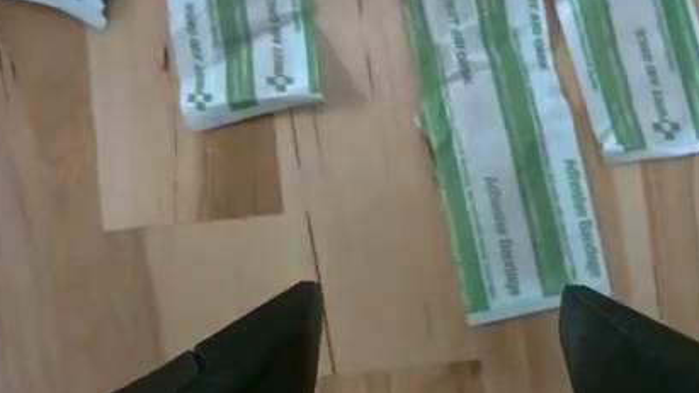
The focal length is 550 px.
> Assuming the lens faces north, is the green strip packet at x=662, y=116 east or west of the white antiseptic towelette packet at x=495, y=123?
east
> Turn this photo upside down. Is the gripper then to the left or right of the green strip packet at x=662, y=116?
right
